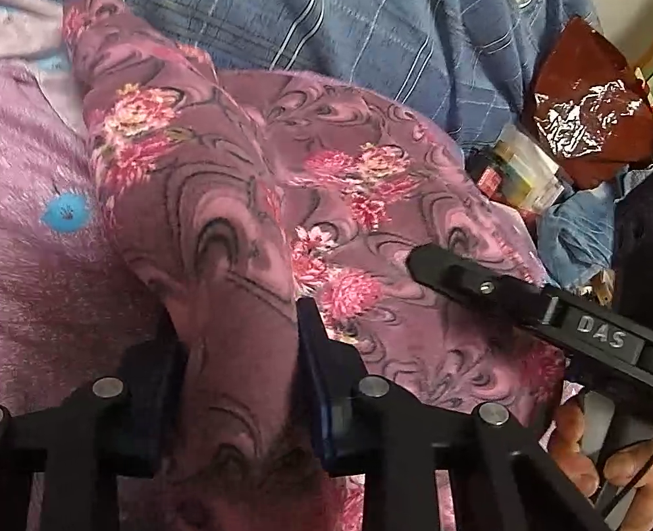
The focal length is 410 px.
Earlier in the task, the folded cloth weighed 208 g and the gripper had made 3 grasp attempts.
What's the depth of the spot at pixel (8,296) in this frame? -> 4.8 inches
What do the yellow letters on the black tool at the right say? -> The letters are whitish, not yellow; they read DAS.
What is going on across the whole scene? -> A gripper is reaching into a pile of fabrics, with its jaws on either side of a fold of flowery mauve cloth. Blue patterned cloth lies behind it, and a shiny brown wrapper and a clear plastic item sit to the right. Another black gripper-like tool and some fingers are visible at the right side.
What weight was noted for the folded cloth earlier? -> The folded cloth was noted as weighing 208 g.
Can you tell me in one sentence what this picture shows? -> Black gripper jaws are positioned around a fold of mauve floral fabric, with other cloth and some clutter around it.
